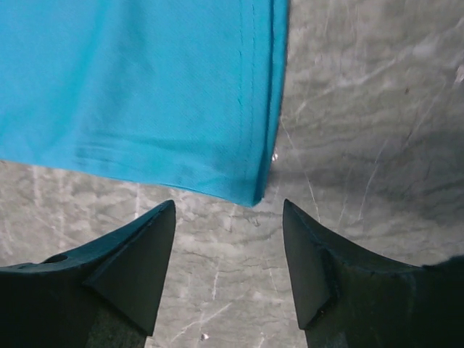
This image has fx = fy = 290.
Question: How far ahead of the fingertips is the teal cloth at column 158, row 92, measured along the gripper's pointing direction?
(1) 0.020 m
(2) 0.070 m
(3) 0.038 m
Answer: 2

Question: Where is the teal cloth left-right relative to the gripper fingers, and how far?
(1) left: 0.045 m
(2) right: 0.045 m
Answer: 1

